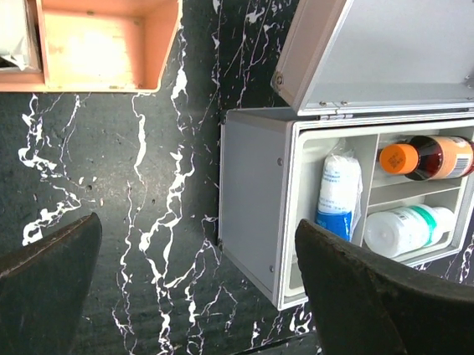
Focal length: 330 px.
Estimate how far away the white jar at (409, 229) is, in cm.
32.2
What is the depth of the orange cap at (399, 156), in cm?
30.7
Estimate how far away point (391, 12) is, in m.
0.250
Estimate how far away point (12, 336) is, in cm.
8.1
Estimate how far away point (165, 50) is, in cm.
23.7
